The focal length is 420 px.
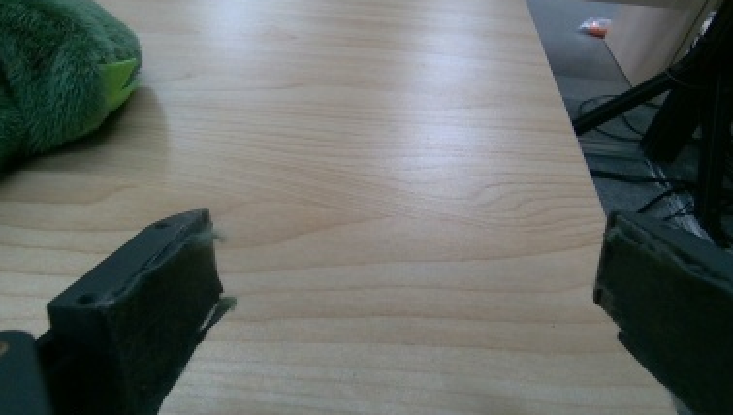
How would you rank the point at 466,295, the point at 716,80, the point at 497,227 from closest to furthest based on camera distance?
the point at 466,295 → the point at 497,227 → the point at 716,80

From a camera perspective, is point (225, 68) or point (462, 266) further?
point (225, 68)

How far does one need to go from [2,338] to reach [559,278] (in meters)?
0.149

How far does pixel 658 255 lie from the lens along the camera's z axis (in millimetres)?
74

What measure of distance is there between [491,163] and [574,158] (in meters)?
0.041

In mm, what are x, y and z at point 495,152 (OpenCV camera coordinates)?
(62, -26, 200)

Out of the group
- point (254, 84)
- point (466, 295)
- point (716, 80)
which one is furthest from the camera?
point (716, 80)

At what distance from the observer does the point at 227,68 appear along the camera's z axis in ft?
0.829

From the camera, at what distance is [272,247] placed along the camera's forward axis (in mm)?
155

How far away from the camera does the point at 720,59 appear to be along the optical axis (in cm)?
102.4

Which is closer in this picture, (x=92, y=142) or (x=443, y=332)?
(x=443, y=332)

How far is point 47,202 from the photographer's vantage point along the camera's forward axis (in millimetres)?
169

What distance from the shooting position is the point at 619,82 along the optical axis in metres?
1.557

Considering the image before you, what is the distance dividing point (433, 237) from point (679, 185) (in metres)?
1.283

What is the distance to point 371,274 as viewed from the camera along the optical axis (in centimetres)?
14.8

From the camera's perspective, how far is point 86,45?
0.170 m

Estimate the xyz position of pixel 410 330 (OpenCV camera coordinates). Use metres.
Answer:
(0.014, 0.039, 0.132)

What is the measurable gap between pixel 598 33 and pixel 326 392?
7.100ft

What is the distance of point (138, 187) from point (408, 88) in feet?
0.487

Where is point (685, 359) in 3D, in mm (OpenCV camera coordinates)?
(54, 26, 70)

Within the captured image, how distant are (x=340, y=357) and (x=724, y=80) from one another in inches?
52.76

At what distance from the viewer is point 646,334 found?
78mm

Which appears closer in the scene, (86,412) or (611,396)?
(86,412)
